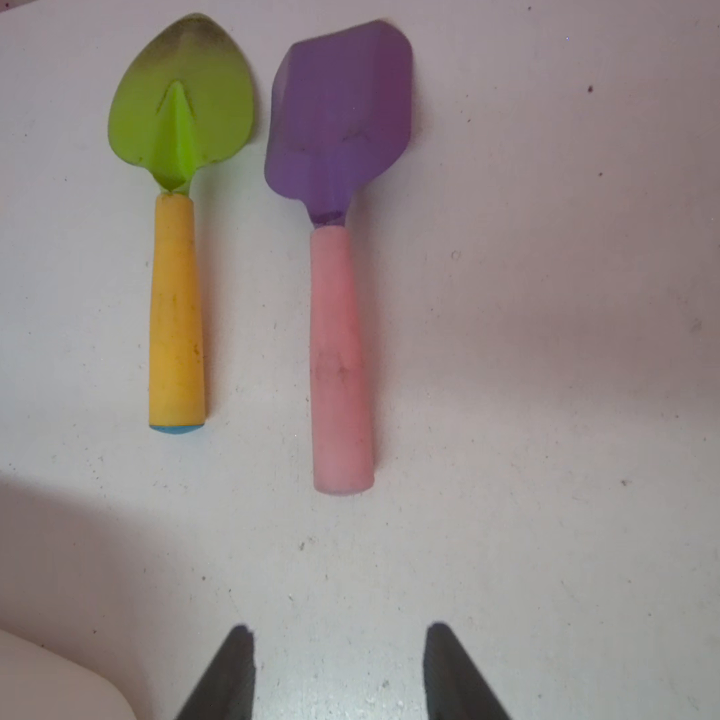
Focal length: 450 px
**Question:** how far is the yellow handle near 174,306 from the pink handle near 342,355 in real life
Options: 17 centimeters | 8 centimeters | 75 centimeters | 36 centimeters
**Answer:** 8 centimeters

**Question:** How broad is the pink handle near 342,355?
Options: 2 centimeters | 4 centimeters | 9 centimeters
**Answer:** 2 centimeters

